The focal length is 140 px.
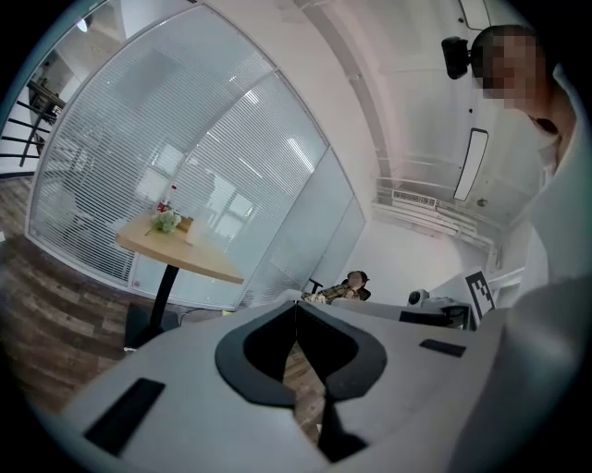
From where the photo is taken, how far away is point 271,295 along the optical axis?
1.730m

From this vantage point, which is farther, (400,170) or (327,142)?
(400,170)

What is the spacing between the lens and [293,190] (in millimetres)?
1492

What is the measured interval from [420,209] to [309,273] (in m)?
2.578

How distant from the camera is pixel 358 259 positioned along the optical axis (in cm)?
299.6

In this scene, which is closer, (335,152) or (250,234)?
(250,234)

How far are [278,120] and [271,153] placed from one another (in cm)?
35.1

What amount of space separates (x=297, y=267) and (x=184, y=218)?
146.9 centimetres

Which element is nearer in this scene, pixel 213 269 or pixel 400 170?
pixel 213 269

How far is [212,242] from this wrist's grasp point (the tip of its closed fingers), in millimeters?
1139

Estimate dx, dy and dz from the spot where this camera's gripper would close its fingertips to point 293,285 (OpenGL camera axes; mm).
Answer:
(-42, -680, -1864)

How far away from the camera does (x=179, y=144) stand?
69.3 cm

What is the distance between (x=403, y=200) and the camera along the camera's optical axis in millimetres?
2398

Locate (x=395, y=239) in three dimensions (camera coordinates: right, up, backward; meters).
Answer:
(2.341, -0.111, -2.886)

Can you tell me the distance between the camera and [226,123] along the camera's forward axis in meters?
0.846

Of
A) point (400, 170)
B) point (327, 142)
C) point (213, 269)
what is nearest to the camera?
point (213, 269)

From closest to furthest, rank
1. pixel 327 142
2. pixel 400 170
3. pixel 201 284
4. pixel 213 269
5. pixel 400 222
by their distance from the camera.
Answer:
pixel 213 269
pixel 201 284
pixel 327 142
pixel 400 170
pixel 400 222

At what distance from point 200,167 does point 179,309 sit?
119.5cm

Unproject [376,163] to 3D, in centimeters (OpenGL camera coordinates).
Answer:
(179.3, 162.0, -268.0)

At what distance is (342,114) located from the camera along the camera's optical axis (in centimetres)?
158.7

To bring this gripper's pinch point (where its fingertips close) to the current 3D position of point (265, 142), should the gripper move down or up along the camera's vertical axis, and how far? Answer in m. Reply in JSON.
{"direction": "up", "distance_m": 0.890}

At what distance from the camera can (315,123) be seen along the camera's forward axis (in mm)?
1363

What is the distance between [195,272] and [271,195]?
40.13 inches

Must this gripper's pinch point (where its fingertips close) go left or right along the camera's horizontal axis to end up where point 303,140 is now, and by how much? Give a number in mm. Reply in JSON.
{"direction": "right", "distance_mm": 79}

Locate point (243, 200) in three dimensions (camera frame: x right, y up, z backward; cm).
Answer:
(-45.9, 30.9, -116.7)

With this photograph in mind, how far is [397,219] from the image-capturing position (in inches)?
120.99

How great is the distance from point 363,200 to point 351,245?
1003 mm
